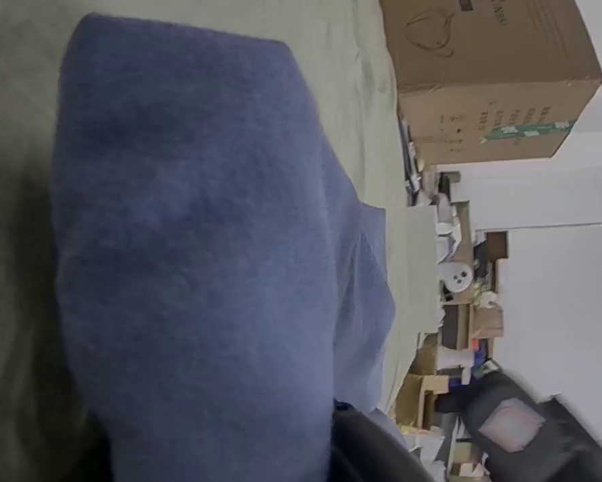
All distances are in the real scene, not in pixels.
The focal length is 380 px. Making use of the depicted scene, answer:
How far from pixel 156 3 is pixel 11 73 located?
0.061 m

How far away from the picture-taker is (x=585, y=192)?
99.81 inches

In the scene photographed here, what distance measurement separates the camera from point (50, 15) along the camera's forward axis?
0.065m

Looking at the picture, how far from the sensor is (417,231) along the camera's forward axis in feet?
2.671

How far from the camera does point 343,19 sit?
1.143 feet

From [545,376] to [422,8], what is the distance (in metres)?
2.944

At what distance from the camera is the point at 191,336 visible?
0.057 m

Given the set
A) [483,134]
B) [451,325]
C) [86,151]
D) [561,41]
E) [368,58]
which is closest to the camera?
[86,151]

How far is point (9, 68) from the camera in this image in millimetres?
57

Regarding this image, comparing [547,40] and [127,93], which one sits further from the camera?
[547,40]

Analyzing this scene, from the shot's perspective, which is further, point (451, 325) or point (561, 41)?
point (451, 325)

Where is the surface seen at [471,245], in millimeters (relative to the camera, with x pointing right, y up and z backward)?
(912, -29, -1939)

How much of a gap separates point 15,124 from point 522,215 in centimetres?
329.2

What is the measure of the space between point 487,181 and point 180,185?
327.9 centimetres

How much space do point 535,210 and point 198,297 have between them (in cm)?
331.0

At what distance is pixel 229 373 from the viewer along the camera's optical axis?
0.191 feet

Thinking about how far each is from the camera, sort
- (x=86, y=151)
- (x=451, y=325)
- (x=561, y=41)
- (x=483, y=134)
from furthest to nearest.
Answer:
(x=451, y=325)
(x=483, y=134)
(x=561, y=41)
(x=86, y=151)

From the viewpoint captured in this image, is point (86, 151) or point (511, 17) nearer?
point (86, 151)

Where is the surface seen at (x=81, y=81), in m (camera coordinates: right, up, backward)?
(-0.038, 0.028, -0.055)

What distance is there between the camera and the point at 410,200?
0.895 m

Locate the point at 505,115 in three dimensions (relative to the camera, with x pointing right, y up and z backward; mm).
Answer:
(518, 301, -845)

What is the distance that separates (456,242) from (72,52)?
4.365ft

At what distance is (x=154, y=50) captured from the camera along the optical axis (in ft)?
0.191
